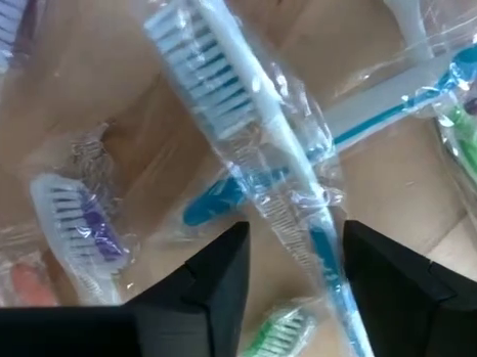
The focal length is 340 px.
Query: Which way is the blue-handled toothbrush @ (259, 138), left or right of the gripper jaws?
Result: left
